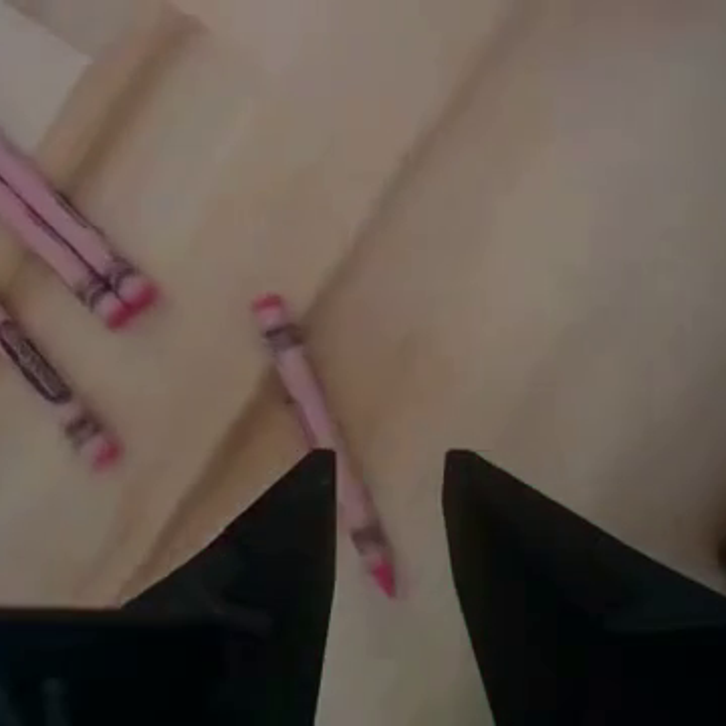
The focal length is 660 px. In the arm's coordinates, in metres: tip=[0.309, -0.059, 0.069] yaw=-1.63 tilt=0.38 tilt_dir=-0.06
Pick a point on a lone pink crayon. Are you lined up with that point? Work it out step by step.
Lone pink crayon: at (321, 428)
Going straight down, the gripper lands at: (371, 442)
Error right in the picture ≈ -0.014 m
Error up in the picture ≈ 0.004 m
Picture right, in the arm's axes = (cos(yaw), sin(yaw)) = (cos(-1.63), sin(-1.63)) = (-0.059, -0.998)
Picture up, in the arm's axes = (-sin(yaw), cos(yaw)) = (0.998, -0.059)
Move = error right * picture right + error up * picture up = -0.014 * (-0.059, -0.998) + 0.004 * (0.998, -0.059) = (0.005, 0.014) m
Goal = tip + move = (0.309, -0.059) + (0.005, 0.014) = (0.314, -0.045) m
Length of the move = sqrt(0.005^2 + 0.014^2) = 0.015 m
Lined up (within 0.02 m)? 0.015 < 0.02, so yes
